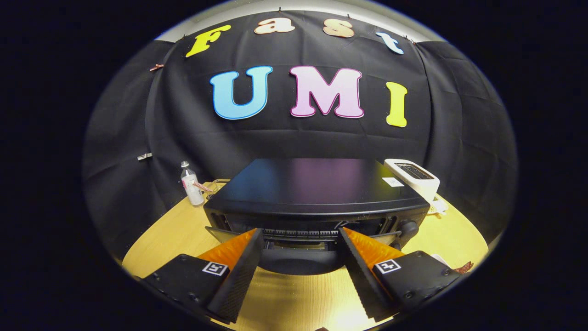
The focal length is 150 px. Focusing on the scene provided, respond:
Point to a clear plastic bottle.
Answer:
(191, 186)

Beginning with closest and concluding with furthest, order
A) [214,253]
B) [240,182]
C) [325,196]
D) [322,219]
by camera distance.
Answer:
[214,253] → [322,219] → [325,196] → [240,182]

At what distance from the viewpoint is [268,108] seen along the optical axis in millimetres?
619

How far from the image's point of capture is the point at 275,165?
0.316 meters

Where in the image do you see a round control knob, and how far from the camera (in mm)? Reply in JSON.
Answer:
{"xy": [408, 225], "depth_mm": 154}

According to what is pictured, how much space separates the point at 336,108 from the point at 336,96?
0.236 feet

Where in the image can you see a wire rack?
[299, 233]

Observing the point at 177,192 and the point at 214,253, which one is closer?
the point at 214,253

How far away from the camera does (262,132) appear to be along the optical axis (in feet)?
2.147

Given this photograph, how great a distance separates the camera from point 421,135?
68.3cm

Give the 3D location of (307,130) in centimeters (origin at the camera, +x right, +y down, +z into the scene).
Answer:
(4.1, -21.5, 66.1)

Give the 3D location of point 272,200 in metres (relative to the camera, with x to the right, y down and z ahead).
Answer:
(-0.033, 0.042, 0.187)

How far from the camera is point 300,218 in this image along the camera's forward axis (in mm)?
157

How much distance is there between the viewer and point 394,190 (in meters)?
0.196

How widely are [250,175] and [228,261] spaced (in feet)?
0.671

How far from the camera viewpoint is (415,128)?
0.667 meters

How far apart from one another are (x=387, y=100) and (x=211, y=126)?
0.919 meters

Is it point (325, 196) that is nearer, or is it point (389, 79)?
point (325, 196)

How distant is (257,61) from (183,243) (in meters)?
0.885

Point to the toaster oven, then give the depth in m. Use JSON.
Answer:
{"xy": [317, 192], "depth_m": 0.203}

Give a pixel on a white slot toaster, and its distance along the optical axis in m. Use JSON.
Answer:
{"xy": [413, 177], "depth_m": 0.314}

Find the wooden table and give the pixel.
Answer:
(160, 239)

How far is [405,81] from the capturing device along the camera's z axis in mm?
553
